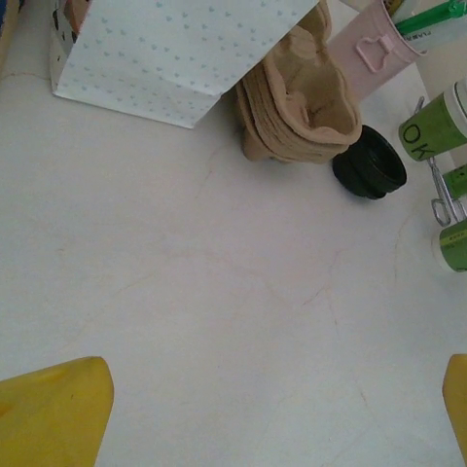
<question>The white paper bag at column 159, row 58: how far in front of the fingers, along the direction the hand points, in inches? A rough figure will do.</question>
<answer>8</answer>
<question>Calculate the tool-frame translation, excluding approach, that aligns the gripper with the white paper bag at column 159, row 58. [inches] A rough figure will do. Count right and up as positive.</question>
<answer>[-3, 3]</answer>
